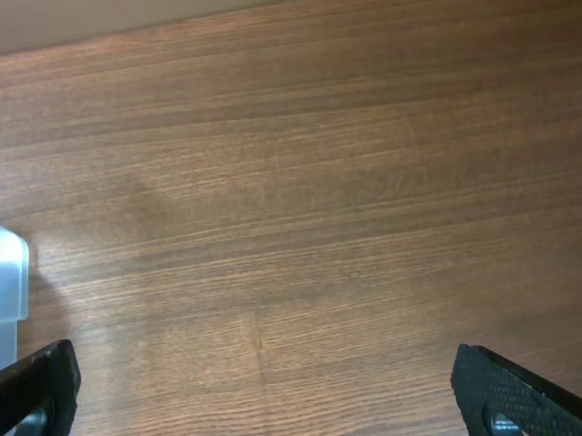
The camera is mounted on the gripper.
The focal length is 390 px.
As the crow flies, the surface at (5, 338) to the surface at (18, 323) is 22 mm.
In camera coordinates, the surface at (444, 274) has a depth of 324 mm.
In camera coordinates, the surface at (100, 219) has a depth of 327 mm.
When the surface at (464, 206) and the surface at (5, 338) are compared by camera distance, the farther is the surface at (464, 206).
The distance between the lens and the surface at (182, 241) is 324 mm.
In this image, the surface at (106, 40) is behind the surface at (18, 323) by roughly 73 mm.
